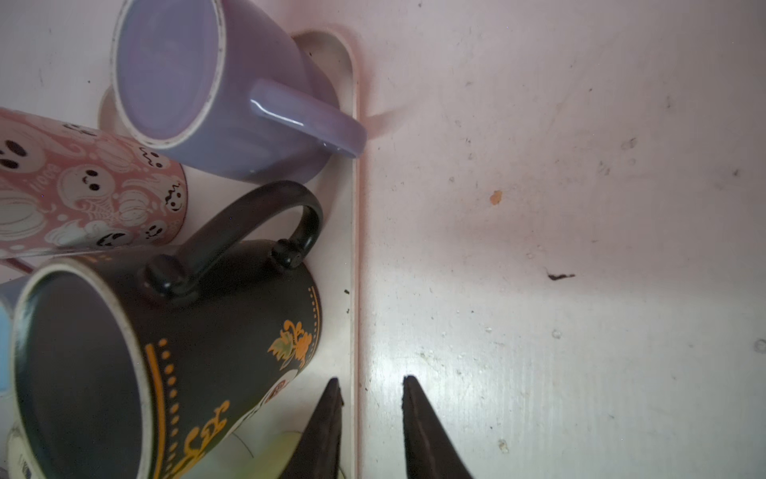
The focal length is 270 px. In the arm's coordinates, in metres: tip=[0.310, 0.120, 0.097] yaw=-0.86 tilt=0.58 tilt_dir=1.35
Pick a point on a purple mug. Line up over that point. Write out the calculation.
Purple mug: pixel (224, 97)
Spot straight below the gripper: (411, 320)
Error right in the image ≈ -0.059 m
Error up in the image ≈ 0.103 m
Image right, in the arm's axes = (cos(yaw), sin(yaw)) = (cos(-0.86), sin(-0.86)) = (0.652, -0.758)
Image up, in the arm's axes = (-sin(yaw), cos(yaw)) = (0.758, 0.652)
Move = error right · image right + error up · image up = -0.059 · (0.652, -0.758) + 0.103 · (0.758, 0.652) = (0.040, 0.112) m
Goal = tip + move = (0.310, 0.120) + (0.040, 0.112) = (0.350, 0.232) m
Distance to move = √(0.040² + 0.112²) = 0.119 m
Lined up before the move (within 0.02 m)? 0.119 ≥ 0.02, so no
